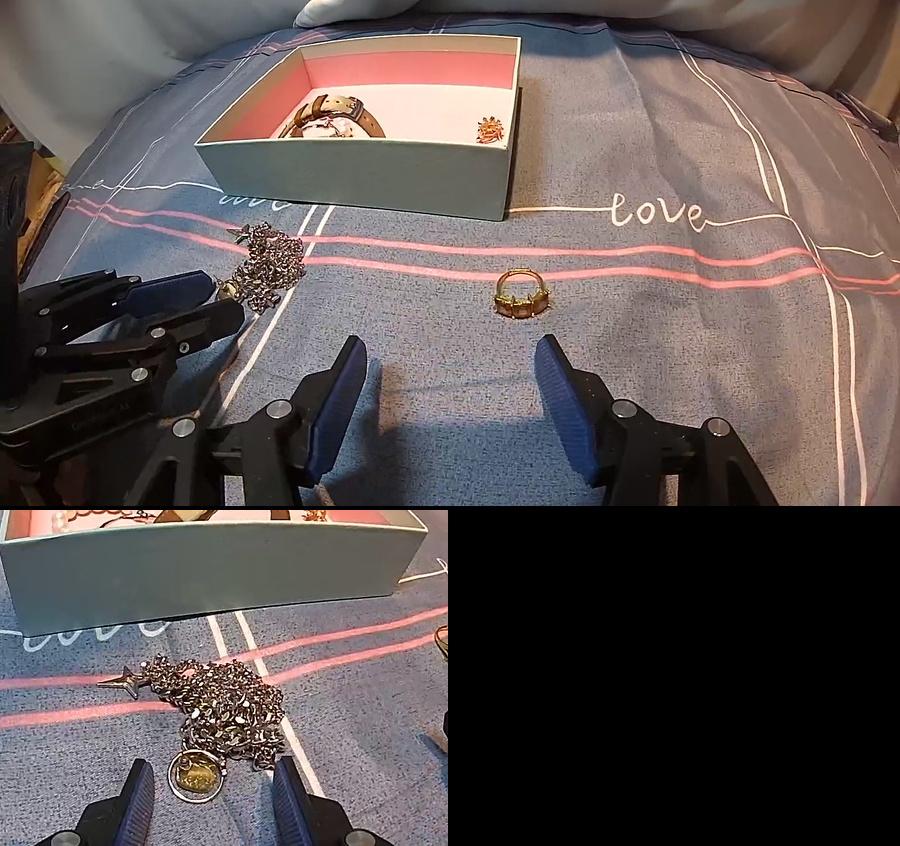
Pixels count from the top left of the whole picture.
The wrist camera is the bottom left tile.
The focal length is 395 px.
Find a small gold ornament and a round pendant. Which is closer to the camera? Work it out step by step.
Small gold ornament: at (318, 512), depth: about 24.2 cm
Round pendant: at (195, 779), depth: about 12.8 cm
Comparison: 12.8 < 24.2
Closer to the camera: round pendant
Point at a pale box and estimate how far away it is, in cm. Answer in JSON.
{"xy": [209, 566], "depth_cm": 15.3}
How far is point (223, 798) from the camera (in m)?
0.124
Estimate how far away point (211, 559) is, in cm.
14.9
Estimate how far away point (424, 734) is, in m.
0.152
